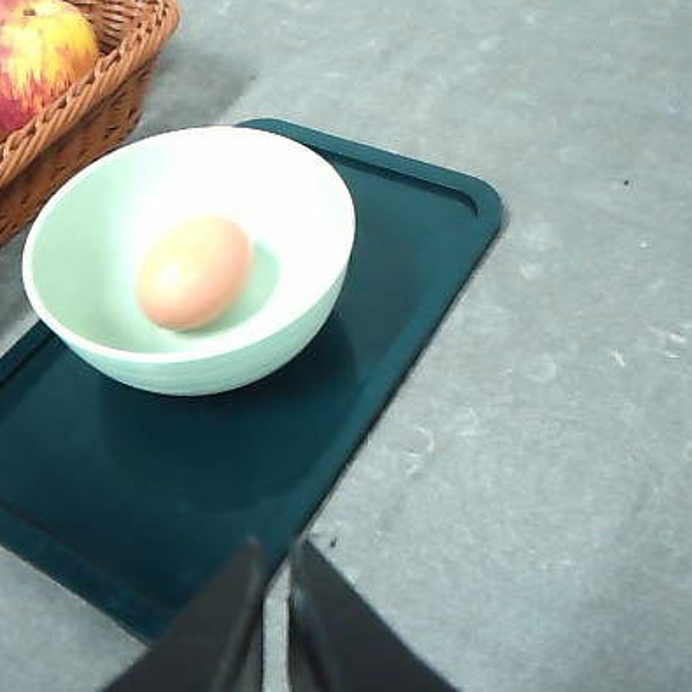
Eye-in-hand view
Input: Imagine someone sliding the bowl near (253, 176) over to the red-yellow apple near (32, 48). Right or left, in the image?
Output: left
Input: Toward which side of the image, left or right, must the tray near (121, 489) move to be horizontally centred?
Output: right
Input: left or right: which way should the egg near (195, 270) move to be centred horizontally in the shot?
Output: right
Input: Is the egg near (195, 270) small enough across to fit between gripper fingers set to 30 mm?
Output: no
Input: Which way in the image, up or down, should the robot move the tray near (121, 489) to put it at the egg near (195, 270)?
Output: up
